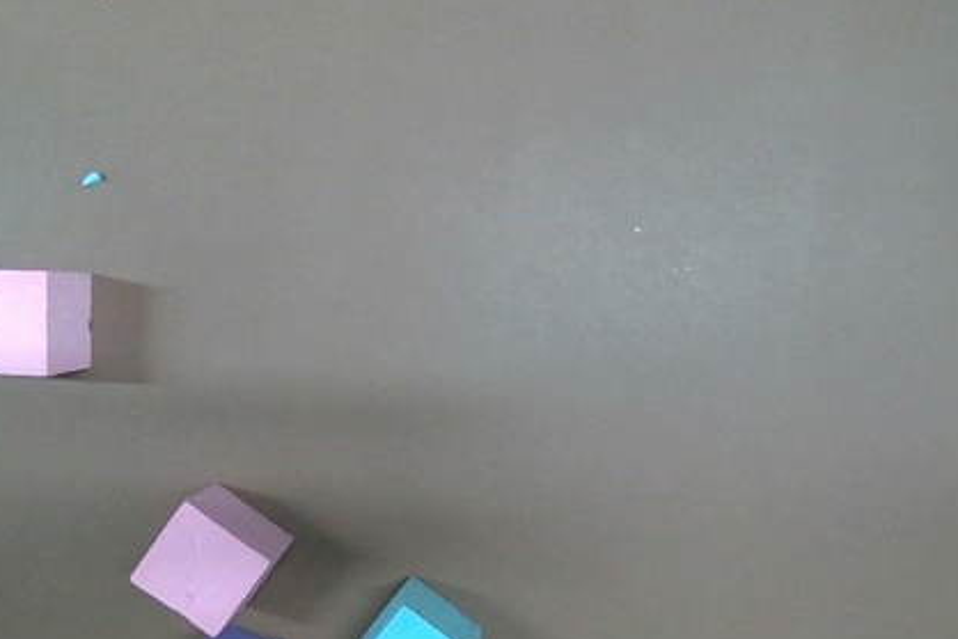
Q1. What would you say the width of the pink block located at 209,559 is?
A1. The breadth of the pink block located at 209,559 is about 6.5 centimetres.

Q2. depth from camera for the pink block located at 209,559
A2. From the viewpoint of this photo, the pink block located at 209,559 is 52.2 centimetres away.

